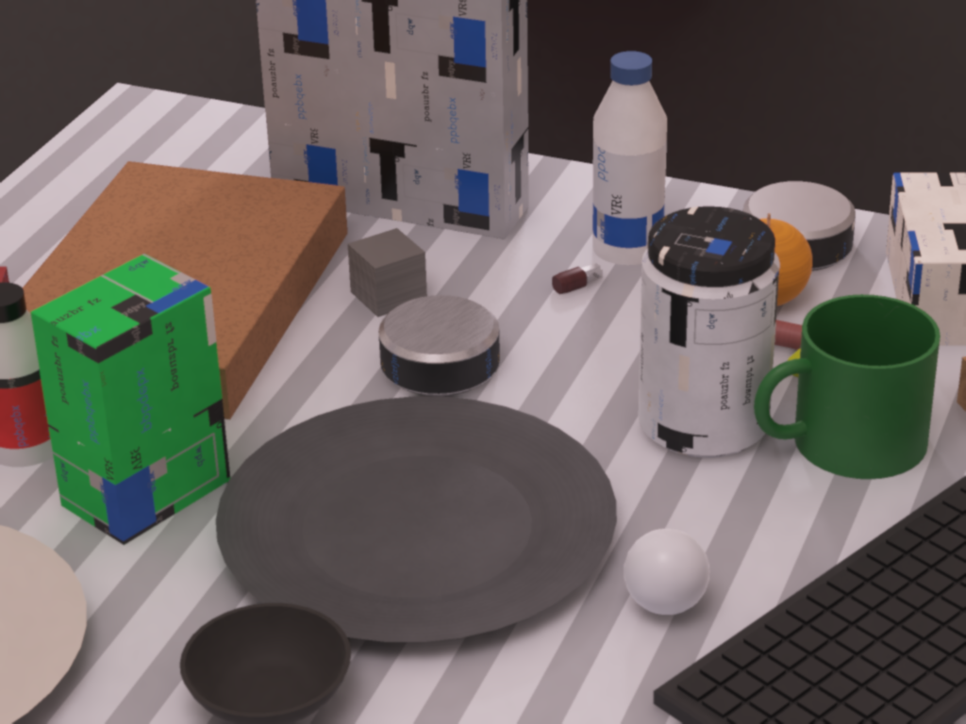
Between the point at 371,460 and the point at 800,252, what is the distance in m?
0.359

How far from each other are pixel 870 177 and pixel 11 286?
72.88 inches

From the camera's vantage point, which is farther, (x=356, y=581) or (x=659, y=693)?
(x=356, y=581)

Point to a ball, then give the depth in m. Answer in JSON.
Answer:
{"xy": [666, 571], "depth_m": 1.310}

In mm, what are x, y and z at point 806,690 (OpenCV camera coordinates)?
(184, 187, 1260)

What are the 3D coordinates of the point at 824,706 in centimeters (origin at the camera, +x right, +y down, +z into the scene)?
(19.3, 19.4, 124.7)

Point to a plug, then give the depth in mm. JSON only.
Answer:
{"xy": [575, 278], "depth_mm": 1644}

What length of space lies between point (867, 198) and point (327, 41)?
59.01 inches

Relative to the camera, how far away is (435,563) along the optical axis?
138.1 centimetres

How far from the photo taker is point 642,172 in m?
1.639

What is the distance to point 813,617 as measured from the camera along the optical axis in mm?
1313

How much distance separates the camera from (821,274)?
166.5cm

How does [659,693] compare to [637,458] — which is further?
[637,458]

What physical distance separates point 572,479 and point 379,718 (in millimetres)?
241

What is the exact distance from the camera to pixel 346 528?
1.413m

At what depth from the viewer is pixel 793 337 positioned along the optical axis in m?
1.570

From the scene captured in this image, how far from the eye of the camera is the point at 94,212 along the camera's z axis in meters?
1.678

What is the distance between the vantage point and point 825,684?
4.141ft

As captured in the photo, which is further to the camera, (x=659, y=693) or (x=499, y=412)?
(x=499, y=412)
